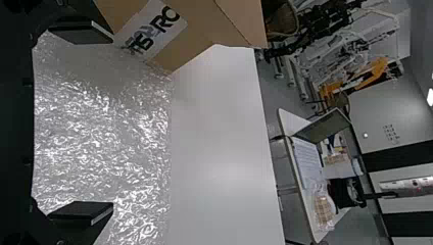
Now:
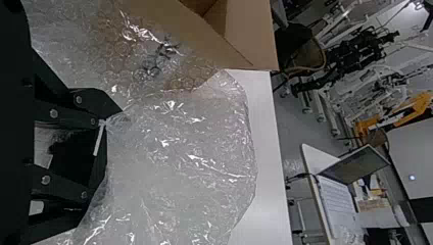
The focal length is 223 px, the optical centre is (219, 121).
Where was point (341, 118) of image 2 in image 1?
[309, 83]
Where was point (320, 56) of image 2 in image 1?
[293, 21]
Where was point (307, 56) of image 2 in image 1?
[281, 21]
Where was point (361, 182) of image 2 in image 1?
[326, 141]
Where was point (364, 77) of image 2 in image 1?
[331, 42]
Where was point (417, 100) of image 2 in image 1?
[375, 65]
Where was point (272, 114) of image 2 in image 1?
[256, 83]
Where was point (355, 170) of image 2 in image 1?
[323, 131]
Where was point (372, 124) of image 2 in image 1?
[336, 87]
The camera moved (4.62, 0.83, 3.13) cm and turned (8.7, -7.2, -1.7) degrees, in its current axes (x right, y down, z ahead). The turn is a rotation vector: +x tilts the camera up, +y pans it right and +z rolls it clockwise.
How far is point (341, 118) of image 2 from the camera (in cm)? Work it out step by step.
Same point in image 1: (309, 83)
Lens distortion: small
Without the rotation = (309, 83) rotated by (-8.7, 7.2, 1.7) degrees = (343, 119)
Shift in x = 343 - 341 = 2 px, too small to triangulate
Estimated depth ~ 473.2 cm
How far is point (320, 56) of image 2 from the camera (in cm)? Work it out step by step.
Same point in image 1: (293, 21)
Lens distortion: small
Without the rotation = (293, 21) rotated by (-8.7, 7.2, 1.7) degrees = (323, 58)
Shift in x = 323 - 320 = 3 px, too small to triangulate
Estimated depth ~ 206.7 cm
